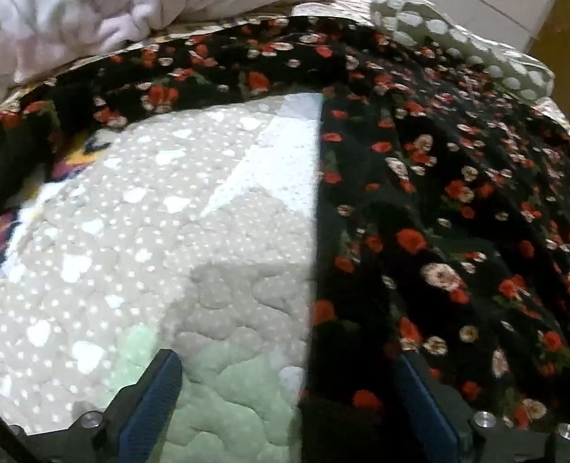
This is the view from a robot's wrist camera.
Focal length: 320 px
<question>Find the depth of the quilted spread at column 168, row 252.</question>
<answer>5.6 in</answer>
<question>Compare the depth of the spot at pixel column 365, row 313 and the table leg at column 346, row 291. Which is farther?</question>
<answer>not visible</answer>
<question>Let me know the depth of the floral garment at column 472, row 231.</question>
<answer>7.5 in</answer>
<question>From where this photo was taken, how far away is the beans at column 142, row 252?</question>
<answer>not in the image</answer>
